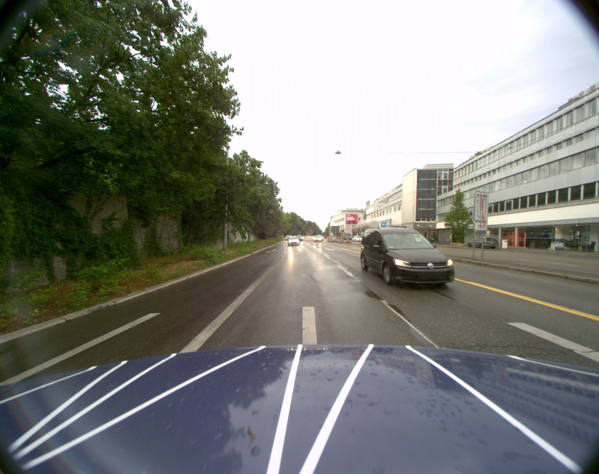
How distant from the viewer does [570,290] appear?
5950mm

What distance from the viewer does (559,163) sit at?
81.1 feet

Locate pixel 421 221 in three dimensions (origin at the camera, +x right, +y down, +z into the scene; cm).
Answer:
(3085, -460, 5382)

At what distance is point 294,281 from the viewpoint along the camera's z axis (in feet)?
25.4

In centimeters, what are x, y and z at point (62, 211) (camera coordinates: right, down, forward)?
(-834, -99, 736)

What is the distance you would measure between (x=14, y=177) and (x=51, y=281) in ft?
10.9

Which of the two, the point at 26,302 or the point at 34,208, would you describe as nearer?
the point at 26,302

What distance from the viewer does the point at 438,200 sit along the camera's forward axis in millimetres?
53062

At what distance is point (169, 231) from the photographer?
43.6ft

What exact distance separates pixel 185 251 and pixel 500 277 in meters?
16.6

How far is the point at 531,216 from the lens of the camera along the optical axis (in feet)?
91.1

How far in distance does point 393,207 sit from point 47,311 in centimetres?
7635

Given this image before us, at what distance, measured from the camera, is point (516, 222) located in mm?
29980

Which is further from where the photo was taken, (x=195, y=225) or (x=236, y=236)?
(x=236, y=236)

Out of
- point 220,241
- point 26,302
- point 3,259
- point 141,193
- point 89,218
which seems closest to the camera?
point 3,259

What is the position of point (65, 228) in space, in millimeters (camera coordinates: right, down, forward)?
(-8194, -392, 7330)

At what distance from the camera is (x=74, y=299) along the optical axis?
207 inches

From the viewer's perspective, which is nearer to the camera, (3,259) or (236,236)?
(3,259)

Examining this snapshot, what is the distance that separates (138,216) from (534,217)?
4246 centimetres

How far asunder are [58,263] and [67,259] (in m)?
0.23

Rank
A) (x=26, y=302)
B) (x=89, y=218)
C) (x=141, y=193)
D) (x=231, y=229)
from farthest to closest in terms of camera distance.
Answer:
(x=231, y=229) > (x=141, y=193) > (x=89, y=218) > (x=26, y=302)

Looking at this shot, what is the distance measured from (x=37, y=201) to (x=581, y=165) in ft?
137

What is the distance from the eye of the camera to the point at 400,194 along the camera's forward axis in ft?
212
